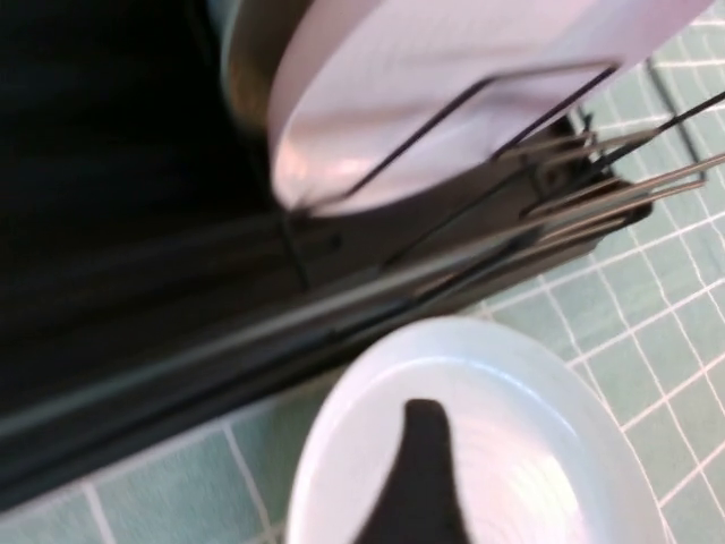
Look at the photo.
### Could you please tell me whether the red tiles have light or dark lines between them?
The tiles are actually green, with light lines between them.

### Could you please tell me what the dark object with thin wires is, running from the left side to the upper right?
A dish rack

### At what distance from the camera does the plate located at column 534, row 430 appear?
13.0 in.

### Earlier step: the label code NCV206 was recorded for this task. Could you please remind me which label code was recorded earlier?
NCV206

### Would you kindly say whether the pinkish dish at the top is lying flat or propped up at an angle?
Propped up at an angle

